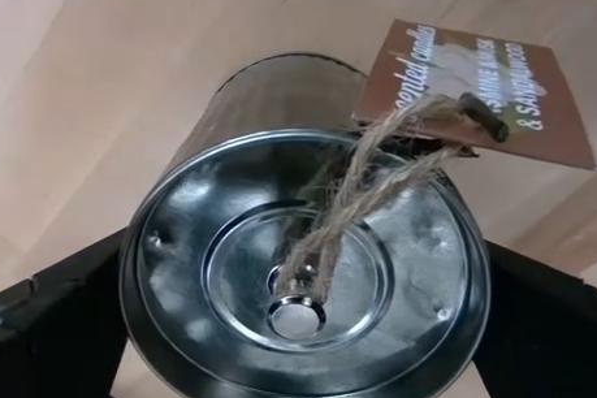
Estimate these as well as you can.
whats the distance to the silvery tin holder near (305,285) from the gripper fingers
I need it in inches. 1.0 inches
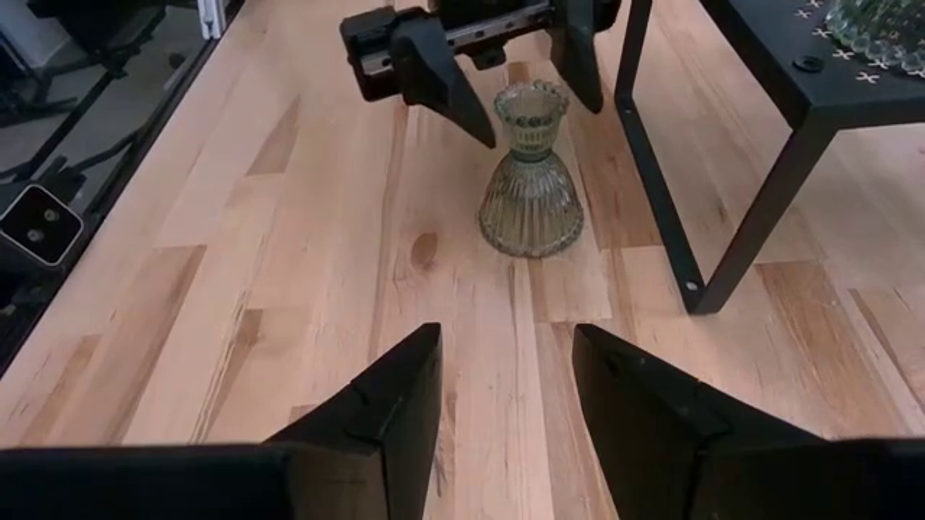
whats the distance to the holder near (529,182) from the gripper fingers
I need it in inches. 7.0 inches
